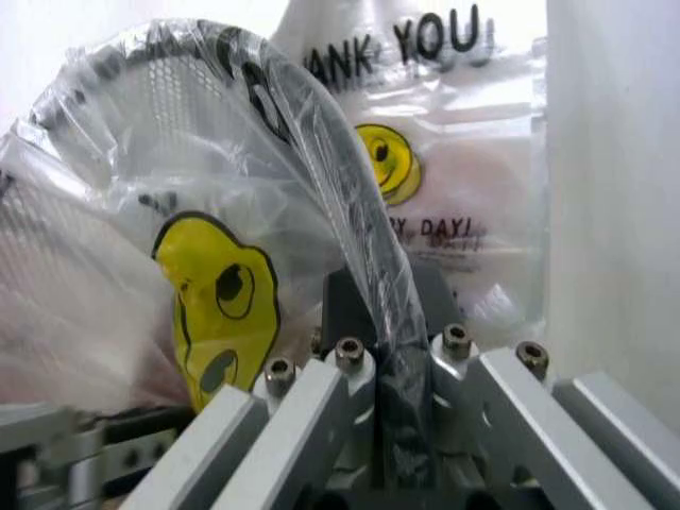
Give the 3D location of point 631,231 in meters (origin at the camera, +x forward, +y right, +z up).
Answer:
(0.356, 0.308, 0.021)

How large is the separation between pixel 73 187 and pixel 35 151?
0.060ft

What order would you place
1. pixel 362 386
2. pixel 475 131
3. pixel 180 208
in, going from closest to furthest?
pixel 362 386 < pixel 180 208 < pixel 475 131

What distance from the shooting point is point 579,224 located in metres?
0.368

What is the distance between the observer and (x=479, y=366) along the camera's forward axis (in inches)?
3.21

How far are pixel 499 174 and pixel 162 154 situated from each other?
0.933 feet

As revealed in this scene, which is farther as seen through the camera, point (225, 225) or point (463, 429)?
point (225, 225)

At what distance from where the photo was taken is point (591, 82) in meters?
0.329

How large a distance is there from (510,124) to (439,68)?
7.5 centimetres

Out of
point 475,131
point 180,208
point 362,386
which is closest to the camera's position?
point 362,386

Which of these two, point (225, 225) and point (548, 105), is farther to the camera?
point (548, 105)

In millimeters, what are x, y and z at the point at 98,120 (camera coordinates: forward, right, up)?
(150, -104, 45)

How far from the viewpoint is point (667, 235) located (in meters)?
0.348

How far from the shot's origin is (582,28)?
0.320m

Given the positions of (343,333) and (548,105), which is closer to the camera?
(343,333)

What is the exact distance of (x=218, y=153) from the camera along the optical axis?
0.147m

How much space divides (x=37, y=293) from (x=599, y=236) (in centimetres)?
47.4

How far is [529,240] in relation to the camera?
323 mm

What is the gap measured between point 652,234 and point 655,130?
0.264 feet

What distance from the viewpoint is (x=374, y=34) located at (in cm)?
35.2

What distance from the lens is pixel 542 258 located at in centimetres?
32.4

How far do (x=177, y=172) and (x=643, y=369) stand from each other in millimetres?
502

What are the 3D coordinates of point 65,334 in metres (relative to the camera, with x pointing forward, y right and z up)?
(0.178, -0.141, -0.030)
